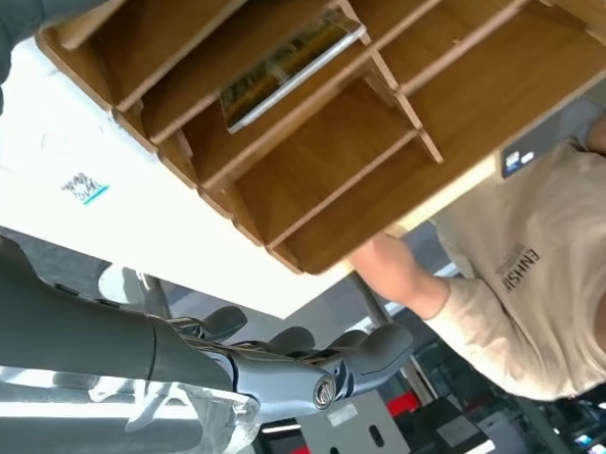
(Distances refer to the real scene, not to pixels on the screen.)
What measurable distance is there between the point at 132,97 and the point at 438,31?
0.457 feet

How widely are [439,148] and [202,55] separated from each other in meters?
0.130

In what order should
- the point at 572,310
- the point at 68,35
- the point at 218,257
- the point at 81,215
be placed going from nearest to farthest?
1. the point at 68,35
2. the point at 81,215
3. the point at 218,257
4. the point at 572,310

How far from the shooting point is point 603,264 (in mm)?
613

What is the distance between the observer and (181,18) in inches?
7.01

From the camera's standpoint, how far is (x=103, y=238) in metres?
0.338

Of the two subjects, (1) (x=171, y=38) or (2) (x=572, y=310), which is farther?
(2) (x=572, y=310)

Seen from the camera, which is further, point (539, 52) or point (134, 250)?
point (134, 250)

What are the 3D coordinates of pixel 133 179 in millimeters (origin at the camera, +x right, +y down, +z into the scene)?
(-114, -32, 293)

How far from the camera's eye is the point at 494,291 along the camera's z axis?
0.688 meters

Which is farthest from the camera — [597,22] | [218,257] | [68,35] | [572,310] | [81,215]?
[572,310]

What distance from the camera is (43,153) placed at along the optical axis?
245 mm

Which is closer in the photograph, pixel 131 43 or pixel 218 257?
pixel 131 43

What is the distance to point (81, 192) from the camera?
0.933ft

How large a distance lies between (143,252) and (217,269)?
0.097 meters

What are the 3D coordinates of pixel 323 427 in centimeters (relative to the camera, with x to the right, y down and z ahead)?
(4.5, 45.2, 98.4)

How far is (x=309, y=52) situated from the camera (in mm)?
158

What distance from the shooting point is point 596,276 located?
2.015 feet

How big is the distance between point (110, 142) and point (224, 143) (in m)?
0.092

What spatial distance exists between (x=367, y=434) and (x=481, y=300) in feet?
1.553

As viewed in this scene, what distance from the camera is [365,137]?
8.93 inches

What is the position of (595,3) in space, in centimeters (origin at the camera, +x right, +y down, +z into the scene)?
(14.0, -10.8, 21.4)

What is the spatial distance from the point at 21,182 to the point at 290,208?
16.3 centimetres
